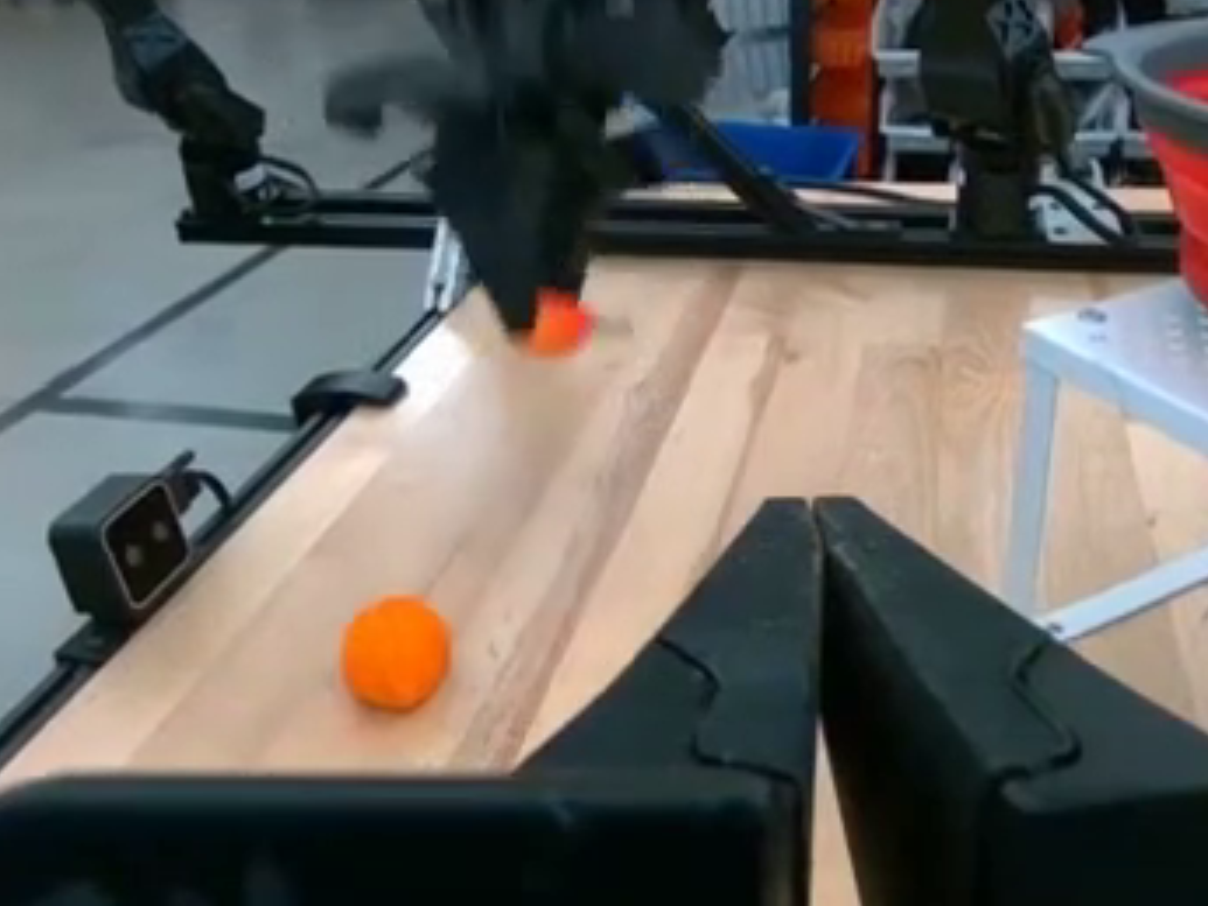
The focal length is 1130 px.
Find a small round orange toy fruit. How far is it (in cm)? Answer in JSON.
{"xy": [397, 634], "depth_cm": 42.1}
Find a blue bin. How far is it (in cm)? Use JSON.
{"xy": [803, 152], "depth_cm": 259.1}
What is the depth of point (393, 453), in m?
0.593
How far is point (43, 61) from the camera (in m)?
5.215
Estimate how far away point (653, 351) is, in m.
0.688
